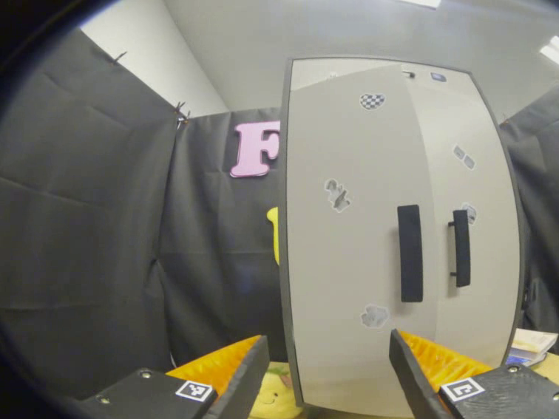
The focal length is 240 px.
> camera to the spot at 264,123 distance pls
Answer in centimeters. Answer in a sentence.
Along the camera's viewing axis, the spot at 264,123 is 118.1 cm out.
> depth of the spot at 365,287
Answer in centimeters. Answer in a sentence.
The camera's distance to the spot at 365,287 comes out to 32.0 cm.
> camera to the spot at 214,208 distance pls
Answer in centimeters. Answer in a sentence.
In camera coordinates, the spot at 214,208 has a depth of 107.5 cm.
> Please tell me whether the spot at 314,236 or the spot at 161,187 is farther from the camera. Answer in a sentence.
As for the spot at 314,236 and the spot at 161,187, the farther away is the spot at 161,187.
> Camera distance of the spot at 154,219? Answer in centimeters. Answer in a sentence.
The spot at 154,219 has a depth from the camera of 98.5 cm.
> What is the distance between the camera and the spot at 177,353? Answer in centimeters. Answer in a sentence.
The z-distance from the camera to the spot at 177,353 is 86.8 cm.
